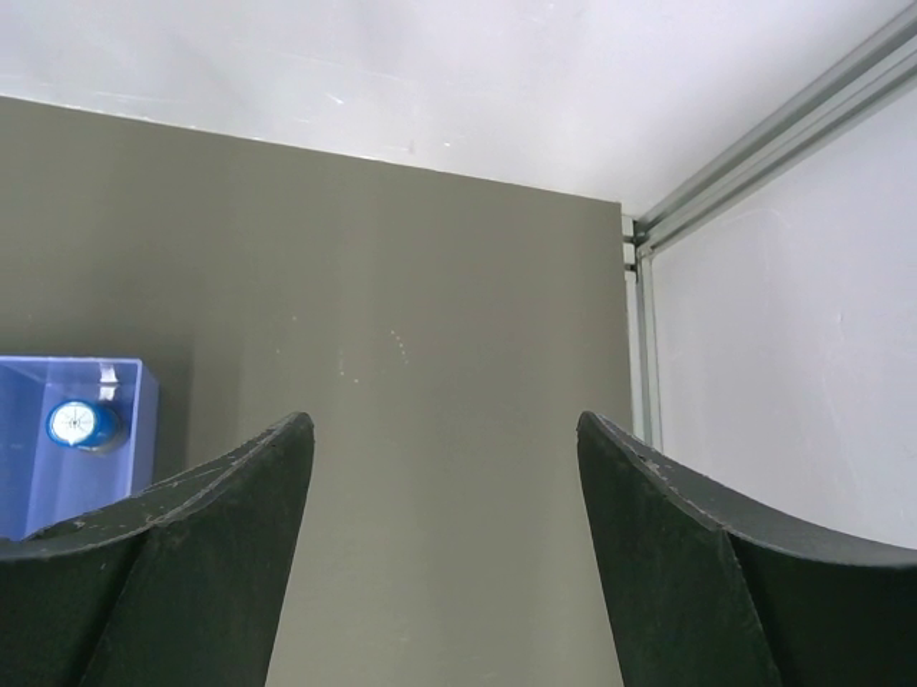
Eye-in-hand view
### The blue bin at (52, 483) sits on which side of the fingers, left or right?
Left

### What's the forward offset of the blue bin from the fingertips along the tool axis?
8.5 cm

